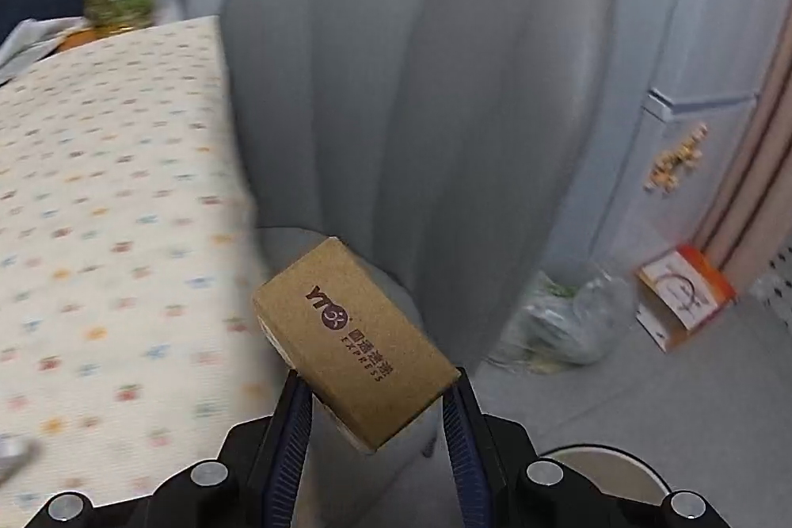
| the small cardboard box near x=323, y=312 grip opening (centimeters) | 2.6 |
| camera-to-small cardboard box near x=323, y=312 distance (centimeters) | 11.0 |
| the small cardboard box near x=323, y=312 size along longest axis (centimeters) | 4.5 |
